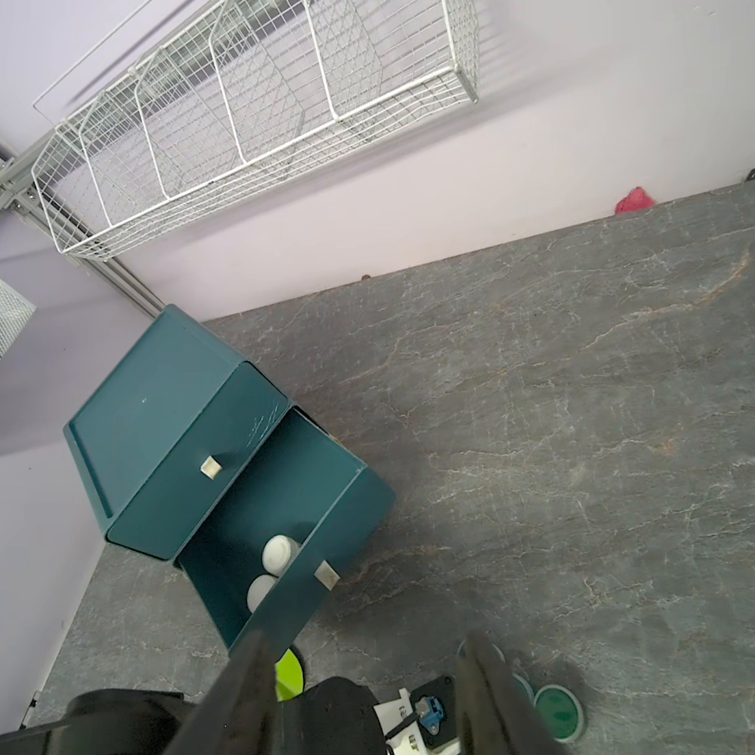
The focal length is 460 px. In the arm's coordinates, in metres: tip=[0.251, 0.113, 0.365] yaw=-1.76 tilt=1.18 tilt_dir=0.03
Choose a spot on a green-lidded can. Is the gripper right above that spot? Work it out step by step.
Green-lidded can: pixel (559, 708)
Spot straight below the gripper: (587, 750)
Gap right in the picture ≈ -0.010 m
Gap up in the picture ≈ 0.024 m
Picture right, in the arm's axes = (cos(yaw), sin(yaw)) = (cos(-1.76), sin(-1.76)) = (-0.188, -0.982)
Picture up, in the arm's axes = (-sin(yaw), cos(yaw)) = (0.982, -0.188)
Move = gap right × picture right + gap up × picture up = -0.010 × (-0.188, -0.982) + 0.024 × (0.982, -0.188) = (0.025, 0.005) m
Target = tip + move = (0.251, 0.113) + (0.025, 0.005) = (0.276, 0.118) m
Length of the move = √(0.025² + 0.005²) = 0.025 m
Lined up (within 0.02 m)? 0.025 ≥ 0.02, so no
